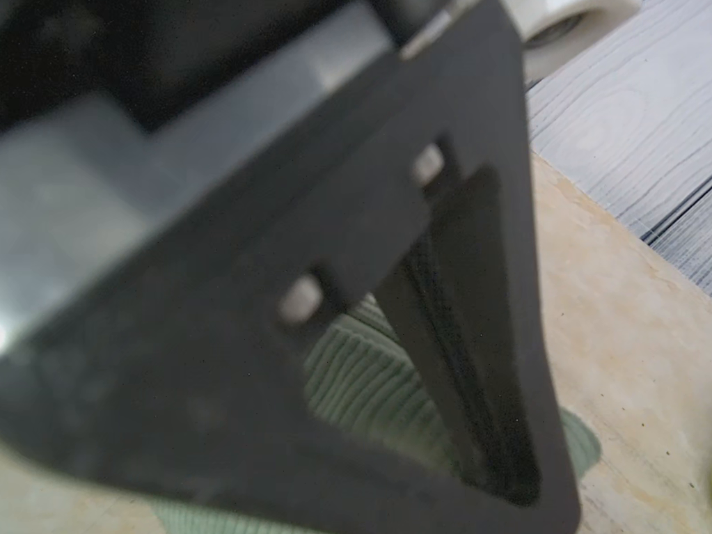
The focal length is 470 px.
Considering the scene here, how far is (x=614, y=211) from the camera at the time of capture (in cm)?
46.6

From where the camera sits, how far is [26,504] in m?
0.214

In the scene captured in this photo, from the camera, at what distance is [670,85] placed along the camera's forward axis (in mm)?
410

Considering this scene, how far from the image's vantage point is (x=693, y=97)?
1.304 ft

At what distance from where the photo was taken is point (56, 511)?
21.3 cm

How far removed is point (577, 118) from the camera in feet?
1.562

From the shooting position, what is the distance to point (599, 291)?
0.369 metres

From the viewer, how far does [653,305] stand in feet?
1.213

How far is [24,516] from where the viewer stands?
0.211 m
